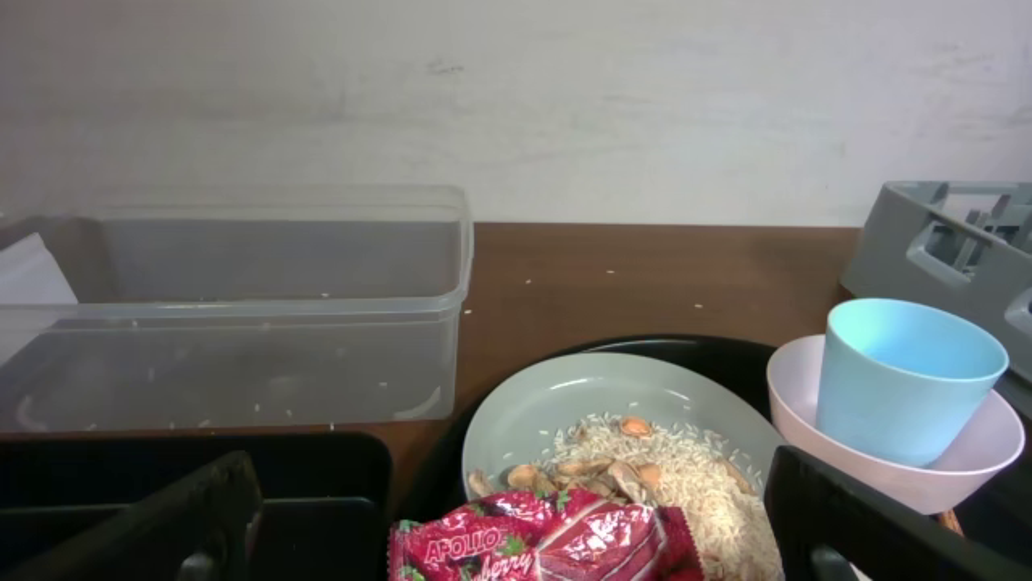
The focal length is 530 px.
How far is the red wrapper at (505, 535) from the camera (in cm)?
24.0
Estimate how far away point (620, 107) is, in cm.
56.9
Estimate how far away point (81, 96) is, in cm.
53.4
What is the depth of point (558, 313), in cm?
45.9
